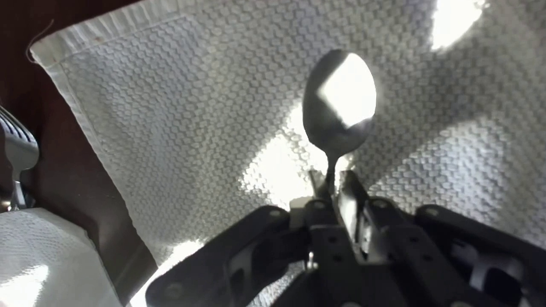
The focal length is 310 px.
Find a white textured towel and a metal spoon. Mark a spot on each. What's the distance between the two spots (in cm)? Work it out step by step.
White textured towel: pixel (179, 94), depth ≈ 17.1 cm
Metal spoon: pixel (341, 124), depth ≈ 14.0 cm
Gap in the image plane ≈ 8.4 cm
Depth gap = 17.1 - 14.0 = 3.1 cm
Straight-line distance = √(gap in the image plane² + depth gap²) = √(8.4² + 3.1²) = 9.0 cm
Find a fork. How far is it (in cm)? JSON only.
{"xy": [21, 151], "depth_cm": 22.3}
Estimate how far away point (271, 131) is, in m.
0.169
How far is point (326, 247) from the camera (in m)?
0.094
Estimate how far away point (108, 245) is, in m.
0.253
